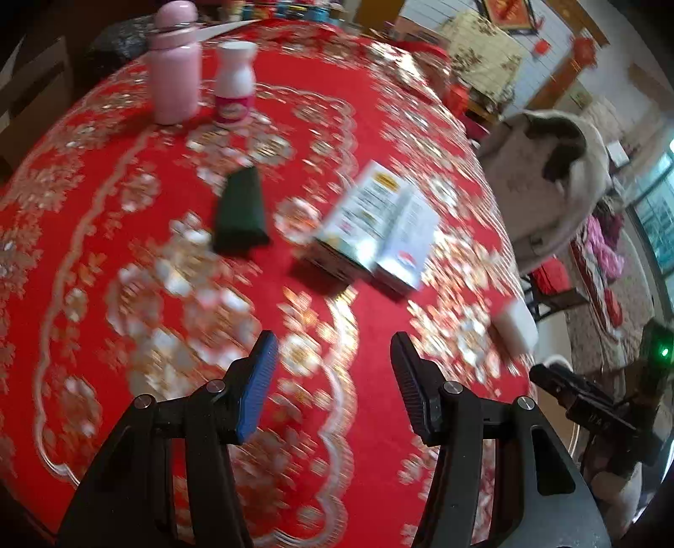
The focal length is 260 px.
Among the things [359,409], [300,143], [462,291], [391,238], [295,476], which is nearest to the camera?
[295,476]

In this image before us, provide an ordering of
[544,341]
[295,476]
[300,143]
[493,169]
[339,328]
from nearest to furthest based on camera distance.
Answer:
[295,476] < [339,328] < [300,143] < [493,169] < [544,341]

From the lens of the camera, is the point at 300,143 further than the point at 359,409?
Yes

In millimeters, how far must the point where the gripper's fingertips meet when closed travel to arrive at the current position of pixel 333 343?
62

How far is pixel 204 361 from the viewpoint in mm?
157

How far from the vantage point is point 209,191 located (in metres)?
0.216

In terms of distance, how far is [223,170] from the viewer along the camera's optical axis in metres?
0.232

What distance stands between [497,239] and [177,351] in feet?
1.307

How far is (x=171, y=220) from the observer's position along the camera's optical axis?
0.193 metres

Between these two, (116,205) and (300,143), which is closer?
(116,205)

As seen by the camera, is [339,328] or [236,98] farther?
[236,98]

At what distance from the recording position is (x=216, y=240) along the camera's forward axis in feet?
0.610

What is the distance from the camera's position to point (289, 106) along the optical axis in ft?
1.038

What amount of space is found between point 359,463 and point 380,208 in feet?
0.668

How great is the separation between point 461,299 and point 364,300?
11.4 cm

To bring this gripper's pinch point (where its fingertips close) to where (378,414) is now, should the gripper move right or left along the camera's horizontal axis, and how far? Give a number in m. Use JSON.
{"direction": "right", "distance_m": 0.034}

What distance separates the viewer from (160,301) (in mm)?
164

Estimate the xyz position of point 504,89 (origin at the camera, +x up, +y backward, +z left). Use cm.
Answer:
(194.6, -173.4, -178.1)

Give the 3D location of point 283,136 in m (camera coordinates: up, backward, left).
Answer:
(0.168, -0.279, 0.061)

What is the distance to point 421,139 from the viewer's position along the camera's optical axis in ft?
1.236

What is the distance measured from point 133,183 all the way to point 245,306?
0.184 meters

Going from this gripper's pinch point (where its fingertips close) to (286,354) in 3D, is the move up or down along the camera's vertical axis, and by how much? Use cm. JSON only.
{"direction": "down", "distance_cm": 2.1}

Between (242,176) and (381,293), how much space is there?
0.159 m

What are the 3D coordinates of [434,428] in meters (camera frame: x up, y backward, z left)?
(-0.046, -0.064, -0.030)

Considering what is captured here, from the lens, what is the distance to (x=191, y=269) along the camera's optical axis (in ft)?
0.597

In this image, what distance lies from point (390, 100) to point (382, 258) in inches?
15.80

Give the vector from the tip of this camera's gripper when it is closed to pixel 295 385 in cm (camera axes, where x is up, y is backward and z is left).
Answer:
(-4.2, -3.8, 2.6)
